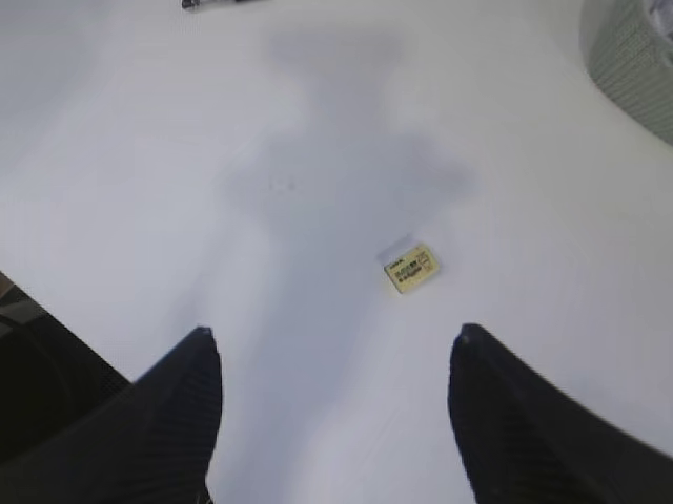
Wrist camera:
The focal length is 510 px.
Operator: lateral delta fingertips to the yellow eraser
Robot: Right 61 mm.
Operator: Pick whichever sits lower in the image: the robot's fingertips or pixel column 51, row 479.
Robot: Pixel column 51, row 479.
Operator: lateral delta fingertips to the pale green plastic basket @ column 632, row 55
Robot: Right 196 mm.
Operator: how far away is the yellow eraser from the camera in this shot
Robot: Roughly 352 mm.
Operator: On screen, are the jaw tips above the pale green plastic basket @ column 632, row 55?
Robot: No.
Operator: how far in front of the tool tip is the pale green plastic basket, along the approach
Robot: Roughly 245 mm.
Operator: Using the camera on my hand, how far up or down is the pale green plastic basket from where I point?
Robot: Up 38 mm.
